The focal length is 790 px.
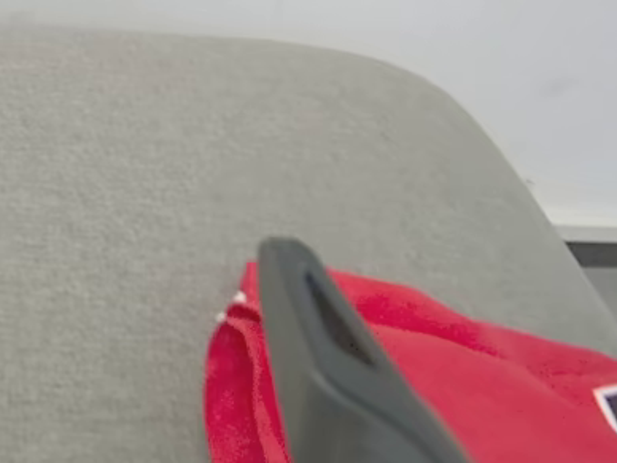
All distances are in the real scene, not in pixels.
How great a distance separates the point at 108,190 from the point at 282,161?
0.085m

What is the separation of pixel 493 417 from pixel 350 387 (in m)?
0.180

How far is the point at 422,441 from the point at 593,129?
2.502 feet

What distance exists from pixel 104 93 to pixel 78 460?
192mm

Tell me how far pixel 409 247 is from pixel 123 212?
0.398ft

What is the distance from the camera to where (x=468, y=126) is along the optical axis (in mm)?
458

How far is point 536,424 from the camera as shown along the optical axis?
0.261m

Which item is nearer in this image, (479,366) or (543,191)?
(479,366)

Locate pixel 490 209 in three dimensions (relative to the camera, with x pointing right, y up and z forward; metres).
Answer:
(0.080, 0.011, 0.395)

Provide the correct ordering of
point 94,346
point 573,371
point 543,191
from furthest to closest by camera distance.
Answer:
point 543,191, point 573,371, point 94,346

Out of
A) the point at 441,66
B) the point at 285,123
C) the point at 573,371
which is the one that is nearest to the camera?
the point at 573,371

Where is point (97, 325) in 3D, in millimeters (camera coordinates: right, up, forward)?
(-71, -32, 260)

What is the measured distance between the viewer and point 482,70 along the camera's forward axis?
0.708m

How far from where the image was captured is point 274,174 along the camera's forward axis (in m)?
0.350

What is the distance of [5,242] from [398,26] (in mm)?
452

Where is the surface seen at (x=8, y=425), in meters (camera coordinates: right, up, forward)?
(-0.089, -0.059, 0.223)

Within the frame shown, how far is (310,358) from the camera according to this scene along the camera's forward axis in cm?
9.0

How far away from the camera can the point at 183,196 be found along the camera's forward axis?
1.052ft

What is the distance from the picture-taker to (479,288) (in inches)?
13.59

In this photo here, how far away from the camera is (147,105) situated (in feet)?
1.182

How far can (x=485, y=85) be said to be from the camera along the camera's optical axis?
72.1 centimetres

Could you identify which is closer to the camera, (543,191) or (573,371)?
(573,371)

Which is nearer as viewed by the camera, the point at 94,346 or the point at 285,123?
the point at 94,346
